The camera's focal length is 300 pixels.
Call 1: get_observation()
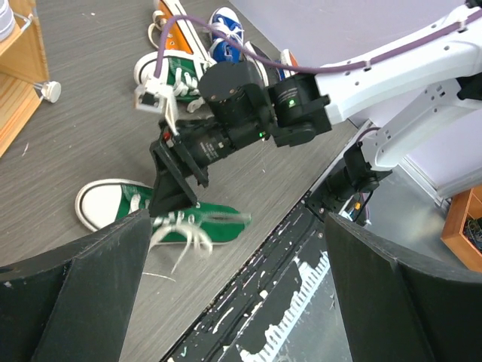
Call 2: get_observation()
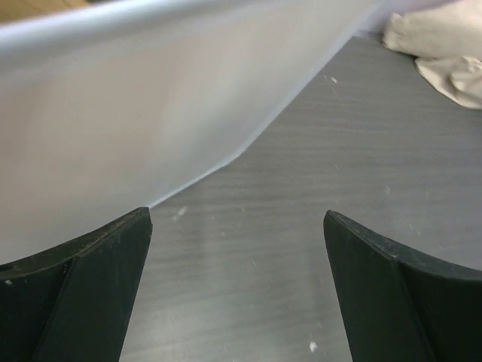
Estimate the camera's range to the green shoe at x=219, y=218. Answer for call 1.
18.7in
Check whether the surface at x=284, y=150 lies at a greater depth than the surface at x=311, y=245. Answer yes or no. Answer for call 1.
yes
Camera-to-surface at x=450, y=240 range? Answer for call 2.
19.9in
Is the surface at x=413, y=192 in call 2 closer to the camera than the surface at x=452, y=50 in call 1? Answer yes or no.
no
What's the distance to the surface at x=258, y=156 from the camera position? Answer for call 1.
25.2in
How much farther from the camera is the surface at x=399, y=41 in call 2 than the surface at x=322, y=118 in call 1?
8.8in
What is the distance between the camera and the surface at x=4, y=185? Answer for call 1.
16.7in
